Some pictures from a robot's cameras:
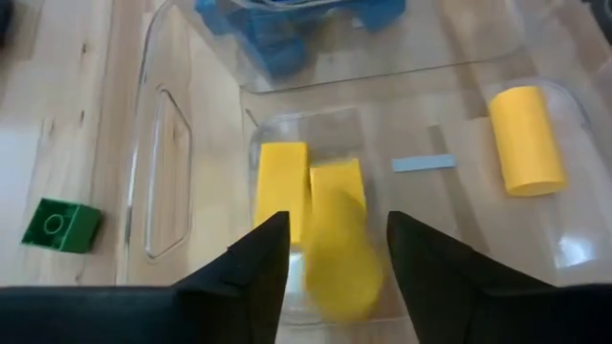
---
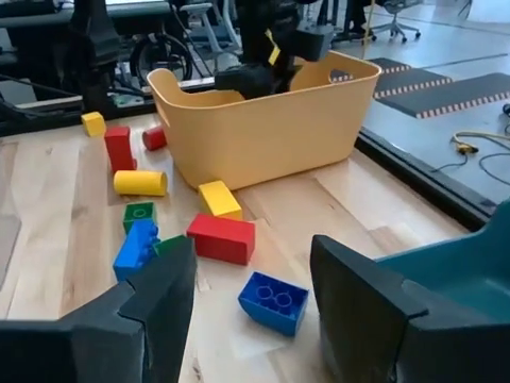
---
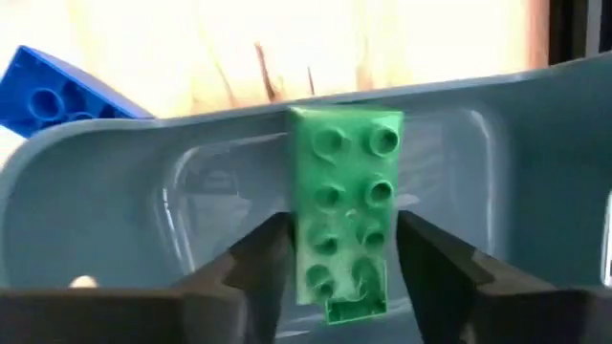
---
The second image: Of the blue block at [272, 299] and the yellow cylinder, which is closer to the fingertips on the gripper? the blue block
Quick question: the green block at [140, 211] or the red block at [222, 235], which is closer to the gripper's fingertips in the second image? the red block
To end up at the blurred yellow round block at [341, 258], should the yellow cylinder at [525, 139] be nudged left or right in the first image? left
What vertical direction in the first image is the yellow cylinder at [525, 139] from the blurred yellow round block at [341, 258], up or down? up
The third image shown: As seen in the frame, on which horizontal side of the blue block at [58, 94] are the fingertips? right
